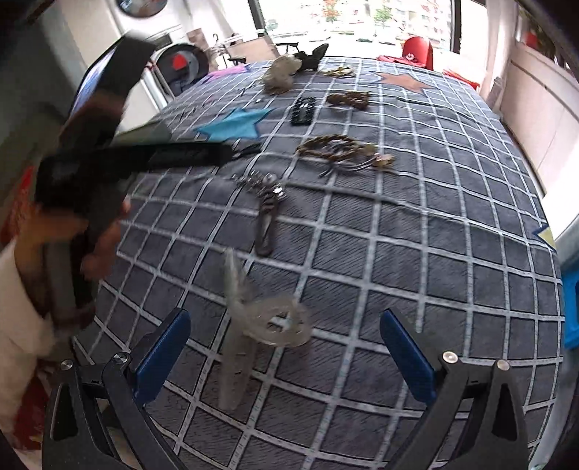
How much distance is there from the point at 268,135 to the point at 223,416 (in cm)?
28.4

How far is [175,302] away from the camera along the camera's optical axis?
6.25 inches

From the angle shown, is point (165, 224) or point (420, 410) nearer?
point (420, 410)

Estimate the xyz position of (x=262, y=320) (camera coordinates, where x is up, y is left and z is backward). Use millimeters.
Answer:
(-48, 15, -119)

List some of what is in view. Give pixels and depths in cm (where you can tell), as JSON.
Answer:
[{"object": "clear clip", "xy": [267, 322]}, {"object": "tabletop", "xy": [419, 230], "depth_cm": 15.8}]

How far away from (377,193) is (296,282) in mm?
103

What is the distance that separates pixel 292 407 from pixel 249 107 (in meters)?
0.383

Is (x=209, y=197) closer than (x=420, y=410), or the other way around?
(x=420, y=410)

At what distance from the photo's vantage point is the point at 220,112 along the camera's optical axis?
1.089ft

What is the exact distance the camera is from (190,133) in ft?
1.016

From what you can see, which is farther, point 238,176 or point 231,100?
point 231,100

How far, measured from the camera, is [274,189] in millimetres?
201

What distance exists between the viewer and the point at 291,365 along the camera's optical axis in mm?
123

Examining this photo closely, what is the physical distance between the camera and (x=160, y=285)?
170 mm

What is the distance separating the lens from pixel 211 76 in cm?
53.2

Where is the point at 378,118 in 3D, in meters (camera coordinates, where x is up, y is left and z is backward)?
(0.153, -0.116, -0.248)

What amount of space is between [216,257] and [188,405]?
0.390ft

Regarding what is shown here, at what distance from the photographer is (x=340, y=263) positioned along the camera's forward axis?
0.155 meters
